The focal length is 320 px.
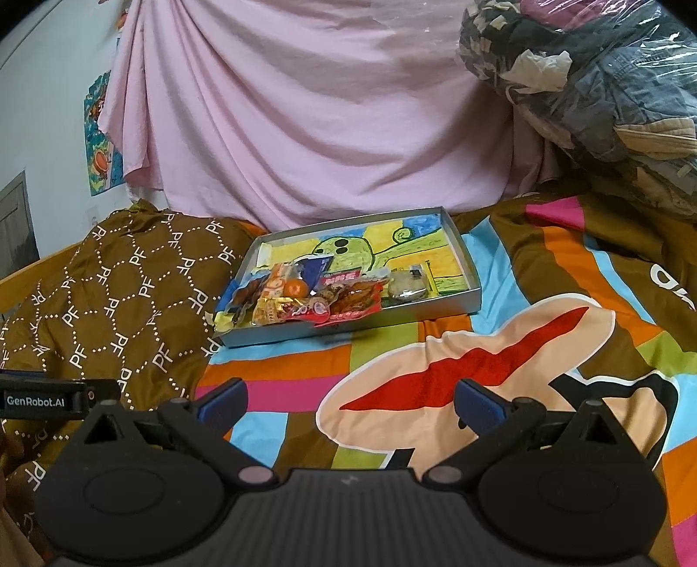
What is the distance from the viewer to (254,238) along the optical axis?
0.586m

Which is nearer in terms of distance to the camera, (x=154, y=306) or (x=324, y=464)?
(x=324, y=464)

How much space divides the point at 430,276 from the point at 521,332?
0.154 meters

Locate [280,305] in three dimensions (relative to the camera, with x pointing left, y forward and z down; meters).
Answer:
(0.089, 0.397, 0.003)

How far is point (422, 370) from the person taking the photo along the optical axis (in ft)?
1.109

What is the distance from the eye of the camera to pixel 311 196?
0.580 m

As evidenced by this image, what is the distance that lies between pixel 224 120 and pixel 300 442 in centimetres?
62.4

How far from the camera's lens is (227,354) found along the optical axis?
41.6 centimetres

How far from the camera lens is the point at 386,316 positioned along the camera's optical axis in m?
0.381

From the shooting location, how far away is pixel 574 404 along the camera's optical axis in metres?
0.198

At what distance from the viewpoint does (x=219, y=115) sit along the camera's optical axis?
56.1 centimetres

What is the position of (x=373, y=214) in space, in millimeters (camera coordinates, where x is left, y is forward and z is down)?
(-39, 573, -162)

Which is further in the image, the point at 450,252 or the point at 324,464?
the point at 450,252

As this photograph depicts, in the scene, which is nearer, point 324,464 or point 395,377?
point 324,464

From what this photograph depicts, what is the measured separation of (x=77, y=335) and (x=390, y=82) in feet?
2.313

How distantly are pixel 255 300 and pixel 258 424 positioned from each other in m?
0.180

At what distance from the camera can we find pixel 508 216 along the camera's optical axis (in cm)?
43.1

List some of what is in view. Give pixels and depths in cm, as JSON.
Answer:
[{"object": "striped cartoon bedsheet", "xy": [436, 371], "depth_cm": 32.5}, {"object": "brown quilt", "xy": [122, 284], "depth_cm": 42.7}, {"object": "pale round cake", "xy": [407, 286], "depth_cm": 37.8}, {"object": "pink sheet", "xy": [305, 109], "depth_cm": 55.0}, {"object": "red packet", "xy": [349, 308], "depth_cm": 36.1}, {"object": "shallow grey tray", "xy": [459, 246], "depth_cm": 45.8}]
